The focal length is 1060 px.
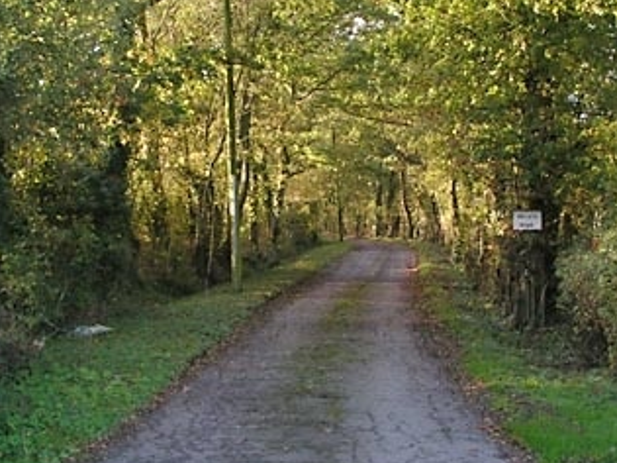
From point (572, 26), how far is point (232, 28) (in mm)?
11649

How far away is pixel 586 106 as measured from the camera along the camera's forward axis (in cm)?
1937

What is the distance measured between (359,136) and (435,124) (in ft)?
58.7

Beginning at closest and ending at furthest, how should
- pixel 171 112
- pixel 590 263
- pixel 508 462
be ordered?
pixel 508 462, pixel 590 263, pixel 171 112

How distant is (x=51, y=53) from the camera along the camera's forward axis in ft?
31.7

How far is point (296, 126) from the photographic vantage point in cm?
3667

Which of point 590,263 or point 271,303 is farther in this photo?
point 271,303

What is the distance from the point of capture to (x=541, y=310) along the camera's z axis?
835 inches

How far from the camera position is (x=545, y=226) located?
68.1ft

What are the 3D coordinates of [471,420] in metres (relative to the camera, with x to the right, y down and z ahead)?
(1.88, 2.18, 12.38)

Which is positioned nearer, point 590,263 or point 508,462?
point 508,462

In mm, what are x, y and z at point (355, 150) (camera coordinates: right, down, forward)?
(2015, -3496, 45186)

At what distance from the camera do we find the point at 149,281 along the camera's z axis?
28.9 m

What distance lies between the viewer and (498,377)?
1520 cm

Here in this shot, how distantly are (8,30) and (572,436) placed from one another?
665cm

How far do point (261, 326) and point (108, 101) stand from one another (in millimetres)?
6145

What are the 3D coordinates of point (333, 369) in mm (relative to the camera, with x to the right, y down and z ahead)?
(391, 2120, 16410)

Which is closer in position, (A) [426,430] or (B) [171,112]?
(A) [426,430]

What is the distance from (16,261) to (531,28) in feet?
32.4

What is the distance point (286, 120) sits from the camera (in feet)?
118

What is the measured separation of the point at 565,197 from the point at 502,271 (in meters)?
5.63

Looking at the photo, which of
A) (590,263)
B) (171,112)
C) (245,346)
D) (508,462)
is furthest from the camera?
(171,112)

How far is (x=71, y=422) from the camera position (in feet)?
37.4
